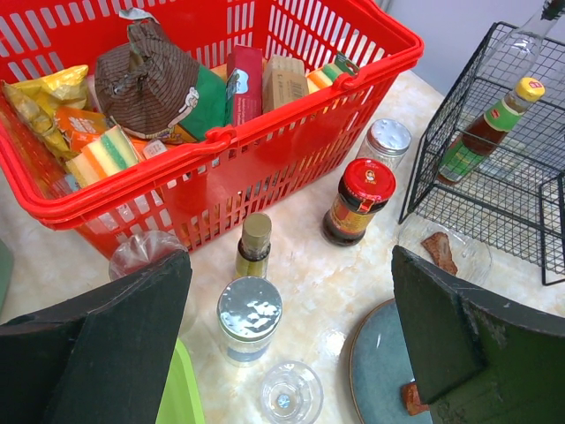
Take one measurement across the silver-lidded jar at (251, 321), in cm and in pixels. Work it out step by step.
Real span ~ 5.1 cm
Endpoints: (219, 321), (278, 321)
Span in the image = 278 - 219 = 59 px
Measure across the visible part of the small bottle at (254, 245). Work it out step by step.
Real span ~ 3.4 cm
Endpoints: (239, 244), (270, 248)
Span in the image = sqrt((270 - 239)**2 + (248 - 244)**2) = 31 px
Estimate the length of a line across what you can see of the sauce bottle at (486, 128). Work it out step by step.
Real span ~ 4.5 cm
Endpoints: (476, 118), (499, 141)
Span in the image = sqrt((499 - 476)**2 + (141 - 118)**2) = 33 px
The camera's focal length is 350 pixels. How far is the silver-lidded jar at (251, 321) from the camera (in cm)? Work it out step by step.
Distance from the camera = focal length * real span / span in the image = 350 * 5.1 / 59 = 30.3 cm
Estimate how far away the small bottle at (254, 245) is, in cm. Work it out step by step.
Distance from the camera = focal length * real span / span in the image = 350 * 3.4 / 31 = 38.4 cm
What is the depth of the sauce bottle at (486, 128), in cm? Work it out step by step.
Distance from the camera = focal length * real span / span in the image = 350 * 4.5 / 33 = 47.7 cm
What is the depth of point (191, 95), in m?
0.43
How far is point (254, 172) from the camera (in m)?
0.40
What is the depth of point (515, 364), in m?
0.07
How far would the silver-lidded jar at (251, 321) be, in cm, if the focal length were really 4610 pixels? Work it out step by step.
Distance from the camera = focal length * real span / span in the image = 4610 * 5.1 / 59 = 398.5 cm
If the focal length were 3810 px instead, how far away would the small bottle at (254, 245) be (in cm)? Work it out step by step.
Distance from the camera = focal length * real span / span in the image = 3810 * 3.4 / 31 = 417.9 cm
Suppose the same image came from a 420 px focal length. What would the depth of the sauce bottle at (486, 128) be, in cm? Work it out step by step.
Distance from the camera = focal length * real span / span in the image = 420 * 4.5 / 33 = 57.3 cm
